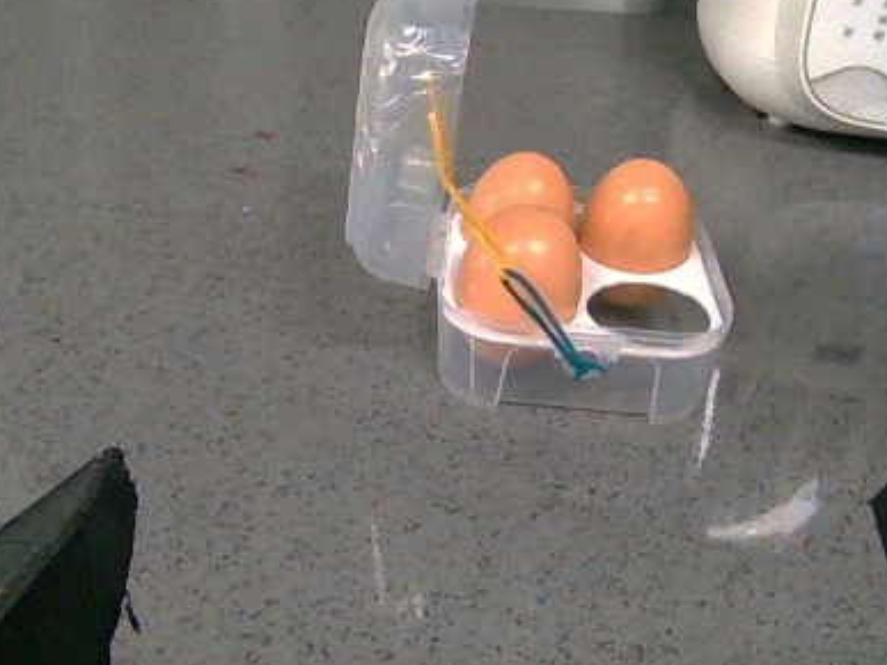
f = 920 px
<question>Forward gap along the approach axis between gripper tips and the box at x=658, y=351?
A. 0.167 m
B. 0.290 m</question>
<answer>A</answer>
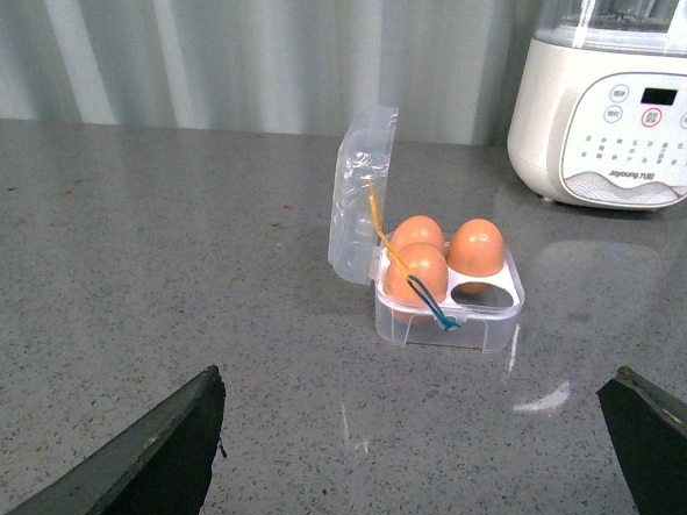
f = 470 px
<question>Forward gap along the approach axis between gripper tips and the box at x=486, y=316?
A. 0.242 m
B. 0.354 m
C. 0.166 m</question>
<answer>C</answer>
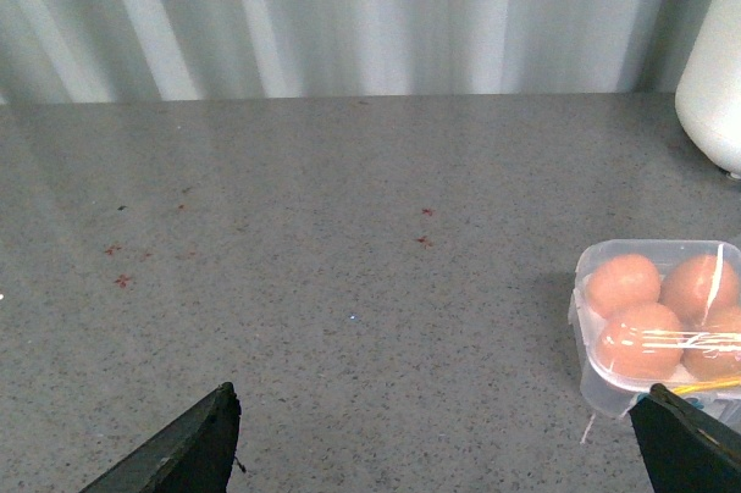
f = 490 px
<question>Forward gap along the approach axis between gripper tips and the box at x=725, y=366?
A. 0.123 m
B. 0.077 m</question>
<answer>A</answer>
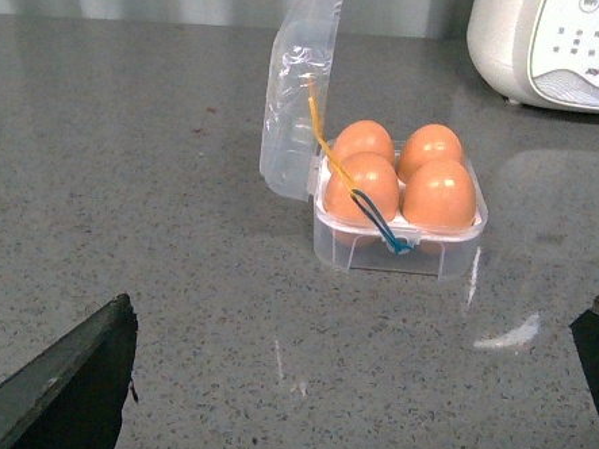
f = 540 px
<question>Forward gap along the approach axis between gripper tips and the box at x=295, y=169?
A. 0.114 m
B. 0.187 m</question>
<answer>B</answer>
